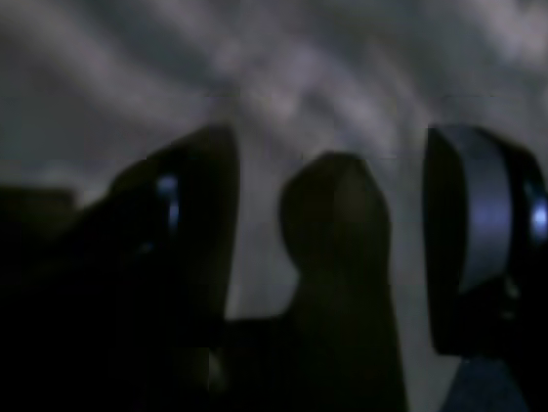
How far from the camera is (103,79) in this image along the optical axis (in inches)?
5.68

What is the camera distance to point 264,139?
0.485 ft

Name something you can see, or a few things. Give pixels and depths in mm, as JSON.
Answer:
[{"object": "t-shirt", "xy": [178, 14], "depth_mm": 151}]

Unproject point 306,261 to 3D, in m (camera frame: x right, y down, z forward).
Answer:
(0.009, 0.015, 0.144)

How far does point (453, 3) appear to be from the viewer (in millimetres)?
167

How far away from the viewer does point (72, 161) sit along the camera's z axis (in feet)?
0.456

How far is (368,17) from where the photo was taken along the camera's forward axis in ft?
0.528

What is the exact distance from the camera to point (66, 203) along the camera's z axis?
0.450 feet

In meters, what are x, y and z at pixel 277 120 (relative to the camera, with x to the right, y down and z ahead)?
(0.002, -0.024, 0.149)

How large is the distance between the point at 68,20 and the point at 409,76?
0.315ft

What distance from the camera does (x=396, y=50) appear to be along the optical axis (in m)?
0.160

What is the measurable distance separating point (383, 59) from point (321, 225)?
0.183ft

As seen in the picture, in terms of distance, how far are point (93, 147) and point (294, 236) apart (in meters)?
0.056

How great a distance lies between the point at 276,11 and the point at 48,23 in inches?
2.38

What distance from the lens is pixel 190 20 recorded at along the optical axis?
15.1 cm
